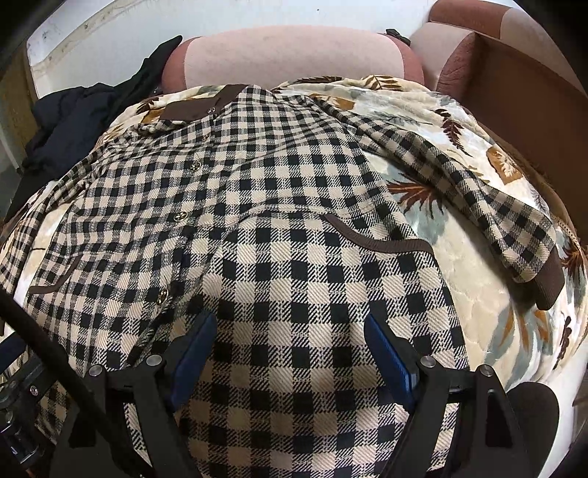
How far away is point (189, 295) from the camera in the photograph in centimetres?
14.5

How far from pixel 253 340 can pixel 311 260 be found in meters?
0.068

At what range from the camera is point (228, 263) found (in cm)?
15.6

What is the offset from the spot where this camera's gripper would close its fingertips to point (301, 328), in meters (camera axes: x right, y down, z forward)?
(0.005, 0.011, 0.008)

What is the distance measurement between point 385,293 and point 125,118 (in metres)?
0.700

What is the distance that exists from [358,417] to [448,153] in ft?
1.135

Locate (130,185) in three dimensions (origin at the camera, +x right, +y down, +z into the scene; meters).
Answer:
(-0.207, -0.088, 0.229)

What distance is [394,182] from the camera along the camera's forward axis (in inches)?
9.14

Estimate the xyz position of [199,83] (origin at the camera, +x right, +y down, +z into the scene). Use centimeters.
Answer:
(-25.9, -48.1, 46.9)

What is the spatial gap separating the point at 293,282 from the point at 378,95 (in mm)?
490

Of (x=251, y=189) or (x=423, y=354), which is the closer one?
(x=423, y=354)

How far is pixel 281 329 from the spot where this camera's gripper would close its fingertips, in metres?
0.014

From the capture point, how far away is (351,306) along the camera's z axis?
0.143 meters

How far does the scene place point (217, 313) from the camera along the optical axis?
140mm

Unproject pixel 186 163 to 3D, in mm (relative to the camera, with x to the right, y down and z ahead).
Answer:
(-133, -114, 251)

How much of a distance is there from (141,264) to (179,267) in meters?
0.043

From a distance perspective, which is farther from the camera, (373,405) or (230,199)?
(230,199)

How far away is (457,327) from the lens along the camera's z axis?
11.6 centimetres

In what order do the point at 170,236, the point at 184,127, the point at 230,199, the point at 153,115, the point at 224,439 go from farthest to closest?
the point at 153,115
the point at 184,127
the point at 230,199
the point at 170,236
the point at 224,439

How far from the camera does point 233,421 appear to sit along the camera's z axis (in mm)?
106

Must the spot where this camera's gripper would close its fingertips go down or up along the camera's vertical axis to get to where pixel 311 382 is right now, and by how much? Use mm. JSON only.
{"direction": "down", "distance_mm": 41}

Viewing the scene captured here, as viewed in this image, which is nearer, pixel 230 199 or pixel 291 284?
pixel 291 284

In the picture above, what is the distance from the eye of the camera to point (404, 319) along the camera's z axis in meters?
0.131

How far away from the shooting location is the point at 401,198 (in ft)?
0.704

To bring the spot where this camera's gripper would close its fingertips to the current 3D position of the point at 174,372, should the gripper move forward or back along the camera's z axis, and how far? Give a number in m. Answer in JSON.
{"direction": "back", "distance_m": 0.063}

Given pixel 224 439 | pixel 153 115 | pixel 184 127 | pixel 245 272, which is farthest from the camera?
pixel 153 115

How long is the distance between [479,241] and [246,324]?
0.231 meters
